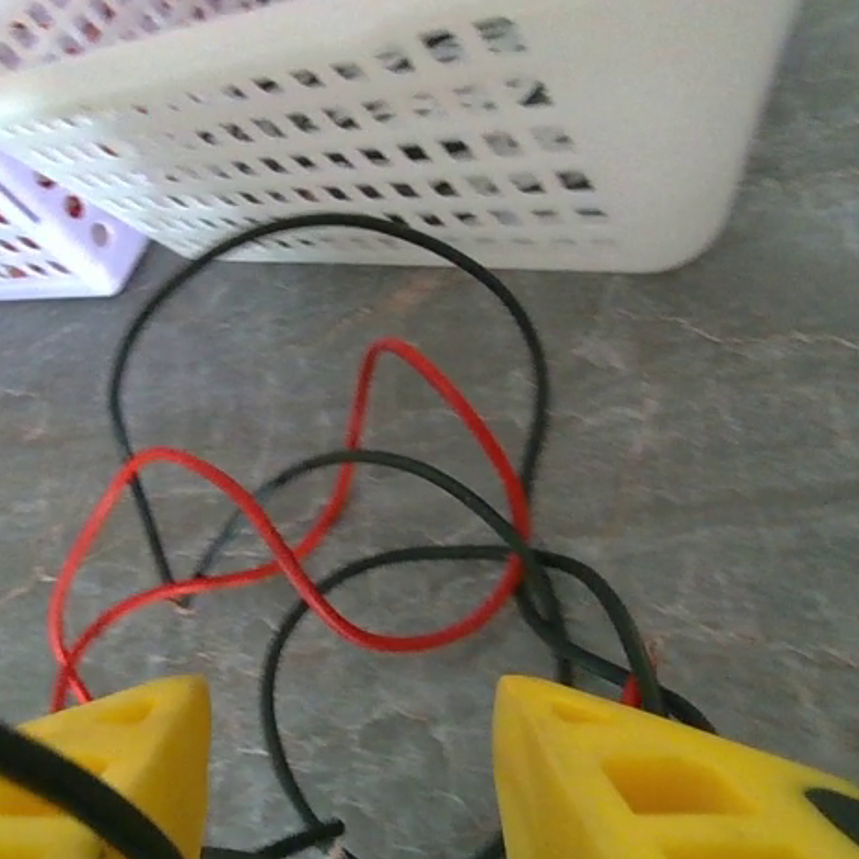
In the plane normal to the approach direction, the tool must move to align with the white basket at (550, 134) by 4 centimeters to the right and 6 centimeters up.
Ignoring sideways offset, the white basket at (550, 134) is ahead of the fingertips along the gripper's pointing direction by 8 centimeters.
